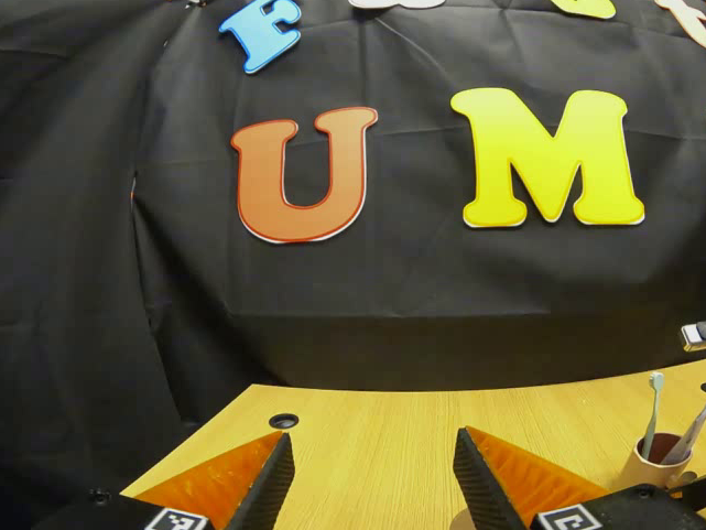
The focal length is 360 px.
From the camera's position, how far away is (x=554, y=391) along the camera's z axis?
0.47 m

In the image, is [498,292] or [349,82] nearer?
[498,292]

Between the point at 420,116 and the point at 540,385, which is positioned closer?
the point at 540,385

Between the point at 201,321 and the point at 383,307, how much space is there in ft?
1.18

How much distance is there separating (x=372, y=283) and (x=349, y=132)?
0.32 metres

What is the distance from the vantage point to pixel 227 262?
2.036ft

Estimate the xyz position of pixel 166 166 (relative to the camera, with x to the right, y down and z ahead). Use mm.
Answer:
(-384, -232, 620)

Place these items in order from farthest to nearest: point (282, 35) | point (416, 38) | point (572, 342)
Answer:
point (282, 35) > point (416, 38) > point (572, 342)

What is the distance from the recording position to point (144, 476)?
30.8 centimetres

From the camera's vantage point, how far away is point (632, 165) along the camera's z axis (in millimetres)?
450

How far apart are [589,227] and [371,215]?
374 millimetres

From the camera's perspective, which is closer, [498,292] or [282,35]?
[498,292]

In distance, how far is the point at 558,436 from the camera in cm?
34.8

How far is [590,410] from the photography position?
0.39m

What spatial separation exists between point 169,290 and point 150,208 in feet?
0.63

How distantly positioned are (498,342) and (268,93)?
0.70m

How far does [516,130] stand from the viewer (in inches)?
20.31

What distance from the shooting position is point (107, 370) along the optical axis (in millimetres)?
507

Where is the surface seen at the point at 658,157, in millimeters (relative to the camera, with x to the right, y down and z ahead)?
(552, -244, 429)

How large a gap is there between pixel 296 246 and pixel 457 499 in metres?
0.50

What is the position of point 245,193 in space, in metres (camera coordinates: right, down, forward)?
(-0.205, -0.155, 0.628)

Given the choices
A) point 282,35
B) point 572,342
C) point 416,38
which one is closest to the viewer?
point 572,342

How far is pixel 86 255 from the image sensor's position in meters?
0.51
